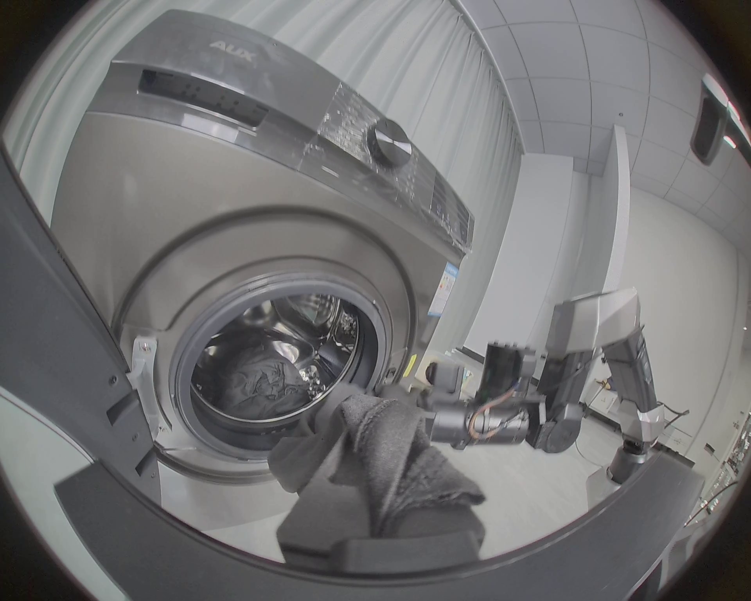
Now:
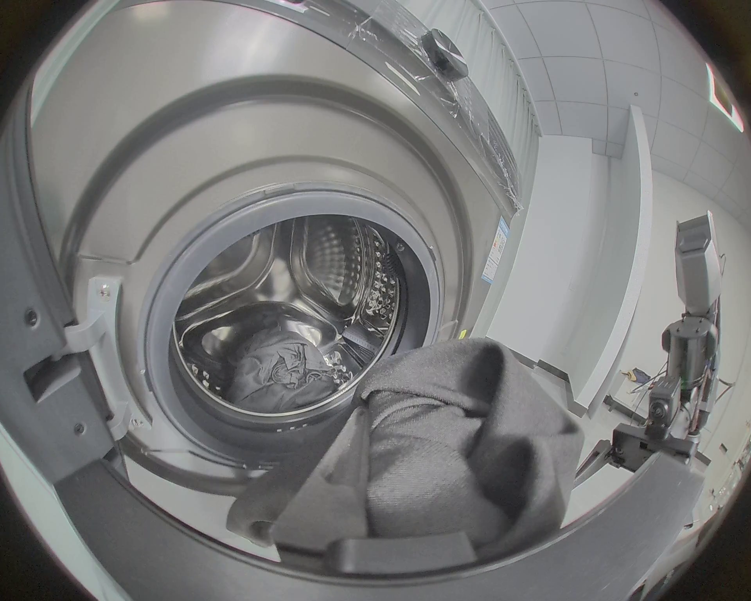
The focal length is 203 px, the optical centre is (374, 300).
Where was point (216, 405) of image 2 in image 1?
[214, 413]
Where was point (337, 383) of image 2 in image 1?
[311, 394]
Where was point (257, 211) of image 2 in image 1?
[247, 300]
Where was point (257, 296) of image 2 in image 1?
[244, 320]
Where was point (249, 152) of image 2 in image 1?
[238, 261]
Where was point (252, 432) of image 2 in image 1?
[242, 434]
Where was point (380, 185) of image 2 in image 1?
[331, 267]
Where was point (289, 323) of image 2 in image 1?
[271, 342]
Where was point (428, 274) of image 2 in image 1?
[374, 321]
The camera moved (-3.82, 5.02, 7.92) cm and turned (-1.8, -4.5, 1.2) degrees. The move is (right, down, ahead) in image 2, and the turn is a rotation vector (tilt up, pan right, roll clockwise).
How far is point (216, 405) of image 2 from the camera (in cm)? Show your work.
In image 1: (214, 413)
Lens distortion: too large to triangulate
Depth by eye ≈ 19.3 cm
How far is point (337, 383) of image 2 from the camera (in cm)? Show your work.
In image 1: (311, 394)
Lens distortion: too large to triangulate
Depth by eye ≈ 36.9 cm
